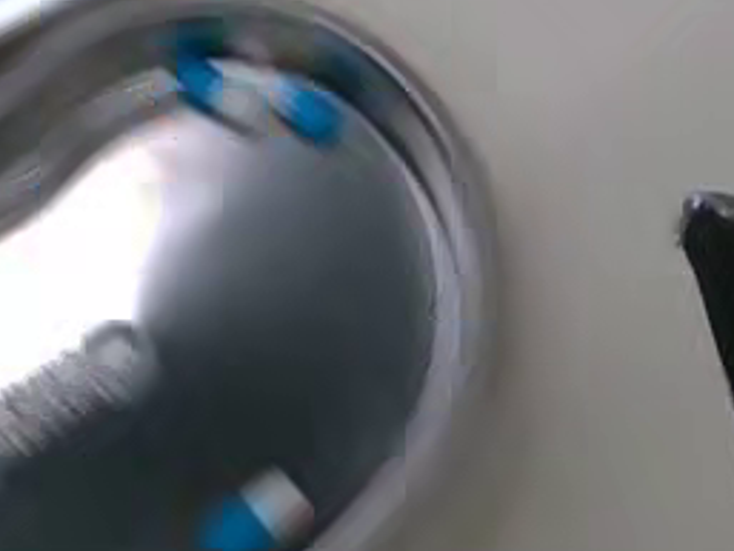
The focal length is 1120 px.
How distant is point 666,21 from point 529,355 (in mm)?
82

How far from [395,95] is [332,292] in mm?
41

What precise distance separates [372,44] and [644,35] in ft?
0.208

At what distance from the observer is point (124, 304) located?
0.216 meters

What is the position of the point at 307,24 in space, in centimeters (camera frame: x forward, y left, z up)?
(22.3, 1.2, 5.1)

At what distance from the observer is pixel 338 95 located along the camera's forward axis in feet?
0.740

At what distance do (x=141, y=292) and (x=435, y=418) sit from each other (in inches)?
2.40

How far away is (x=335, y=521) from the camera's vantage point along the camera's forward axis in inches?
7.90

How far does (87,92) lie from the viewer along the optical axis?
22.1cm

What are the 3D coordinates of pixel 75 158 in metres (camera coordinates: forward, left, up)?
(0.222, 0.060, 0.024)

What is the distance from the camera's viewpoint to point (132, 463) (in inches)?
8.15

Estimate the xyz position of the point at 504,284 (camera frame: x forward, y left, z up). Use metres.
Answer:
(0.228, -0.026, -0.001)

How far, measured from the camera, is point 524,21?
0.800 ft

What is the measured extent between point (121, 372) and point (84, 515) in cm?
2.7

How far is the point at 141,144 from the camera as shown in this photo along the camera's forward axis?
22.4cm

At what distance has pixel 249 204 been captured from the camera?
0.730 ft

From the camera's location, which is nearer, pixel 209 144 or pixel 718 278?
pixel 718 278

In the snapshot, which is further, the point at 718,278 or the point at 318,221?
the point at 318,221

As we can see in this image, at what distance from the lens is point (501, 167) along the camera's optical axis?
234mm

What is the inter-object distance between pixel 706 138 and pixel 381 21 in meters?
0.072
